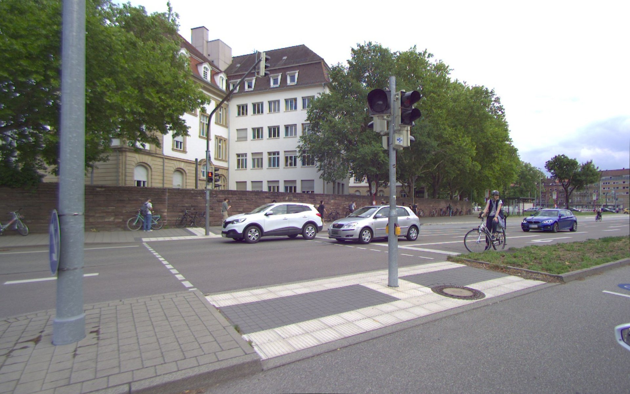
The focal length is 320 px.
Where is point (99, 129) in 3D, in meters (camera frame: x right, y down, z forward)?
(-8.80, -2.73, 13.04)

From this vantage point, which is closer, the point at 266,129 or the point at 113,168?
the point at 113,168

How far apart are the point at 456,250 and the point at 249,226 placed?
779 cm

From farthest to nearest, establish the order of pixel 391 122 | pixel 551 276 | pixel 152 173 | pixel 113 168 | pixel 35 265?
pixel 152 173
pixel 113 168
pixel 35 265
pixel 551 276
pixel 391 122

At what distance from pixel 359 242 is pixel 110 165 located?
86.5ft

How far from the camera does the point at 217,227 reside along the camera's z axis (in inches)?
727

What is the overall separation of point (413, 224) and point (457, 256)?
592cm

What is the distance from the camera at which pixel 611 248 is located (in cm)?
932

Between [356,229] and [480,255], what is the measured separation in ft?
16.6

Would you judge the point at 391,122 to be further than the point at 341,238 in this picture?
No

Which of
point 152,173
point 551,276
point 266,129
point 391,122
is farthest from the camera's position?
point 266,129

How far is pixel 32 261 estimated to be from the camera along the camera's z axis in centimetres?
802

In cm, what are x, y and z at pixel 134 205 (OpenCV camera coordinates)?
(-1000, 29, 1768)

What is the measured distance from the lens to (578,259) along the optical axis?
739cm

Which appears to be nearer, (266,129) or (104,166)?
(104,166)

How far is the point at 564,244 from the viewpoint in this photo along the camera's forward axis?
31.5ft

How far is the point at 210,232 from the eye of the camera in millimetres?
16569

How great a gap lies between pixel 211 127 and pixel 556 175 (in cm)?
6448

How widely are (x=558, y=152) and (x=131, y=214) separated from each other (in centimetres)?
7229

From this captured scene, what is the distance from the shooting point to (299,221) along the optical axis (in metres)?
13.9

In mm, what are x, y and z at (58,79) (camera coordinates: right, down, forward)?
(-2433, -1080, 3038)

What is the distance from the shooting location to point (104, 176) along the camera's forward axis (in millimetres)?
28750

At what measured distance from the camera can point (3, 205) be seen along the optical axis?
14.4 m
